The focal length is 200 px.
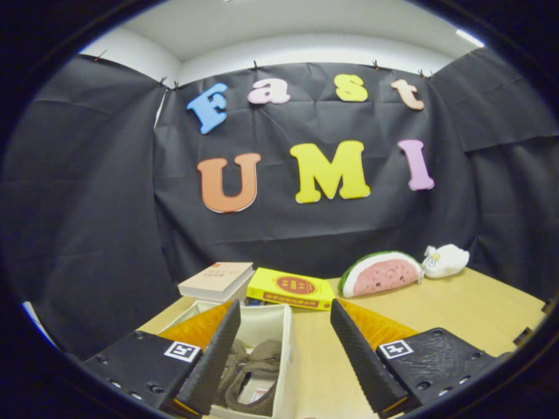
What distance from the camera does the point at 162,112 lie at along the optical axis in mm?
944

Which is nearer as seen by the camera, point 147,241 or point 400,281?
point 400,281

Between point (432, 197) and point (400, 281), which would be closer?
point (400, 281)

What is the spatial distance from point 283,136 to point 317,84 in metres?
0.45

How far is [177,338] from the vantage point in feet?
0.23

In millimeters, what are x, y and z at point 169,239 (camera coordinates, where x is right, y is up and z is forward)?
(-601, -180, 936)

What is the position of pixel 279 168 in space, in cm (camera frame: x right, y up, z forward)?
(0.0, 22.9, 92.8)

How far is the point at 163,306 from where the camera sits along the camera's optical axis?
0.80 m

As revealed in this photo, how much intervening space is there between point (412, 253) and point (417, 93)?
1180 mm

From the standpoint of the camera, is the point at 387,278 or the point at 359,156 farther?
the point at 359,156

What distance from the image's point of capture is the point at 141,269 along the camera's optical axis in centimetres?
77.2

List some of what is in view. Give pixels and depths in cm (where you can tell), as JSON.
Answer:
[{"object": "brownish shoe", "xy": [253, 371]}, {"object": "storage box", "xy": [285, 334], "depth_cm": 22.3}, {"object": "bench", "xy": [443, 311]}, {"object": "yellow book", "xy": [290, 288], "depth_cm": 52.8}, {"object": "pale book", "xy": [216, 279], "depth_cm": 56.7}, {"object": "small white plush", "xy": [447, 261], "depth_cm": 48.4}]

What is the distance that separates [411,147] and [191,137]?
1230 millimetres

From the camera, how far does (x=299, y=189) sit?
0.91 metres

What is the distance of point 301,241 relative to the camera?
0.88 m

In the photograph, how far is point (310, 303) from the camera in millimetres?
483

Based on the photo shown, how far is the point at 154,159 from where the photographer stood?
3.068 feet

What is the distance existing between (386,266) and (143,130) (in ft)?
4.62
